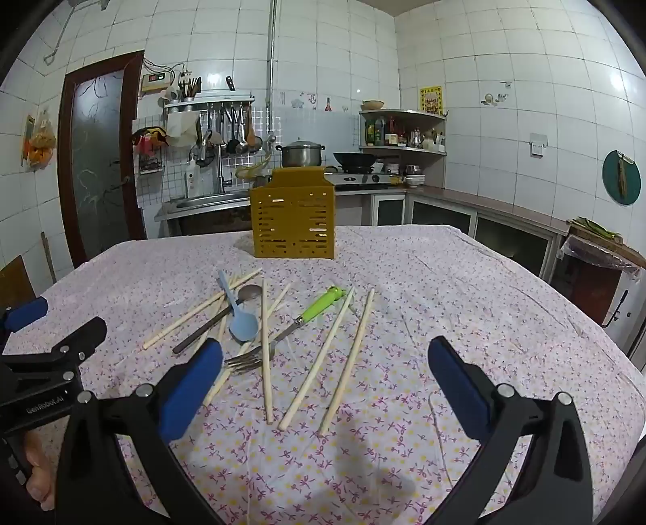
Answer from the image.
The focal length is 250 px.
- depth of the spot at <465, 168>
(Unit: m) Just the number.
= 1.657
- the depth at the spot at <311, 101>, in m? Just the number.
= 1.591
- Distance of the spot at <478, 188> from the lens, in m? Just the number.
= 1.615
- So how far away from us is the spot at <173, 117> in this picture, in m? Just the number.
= 1.050
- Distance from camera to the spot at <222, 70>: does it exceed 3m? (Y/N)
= N
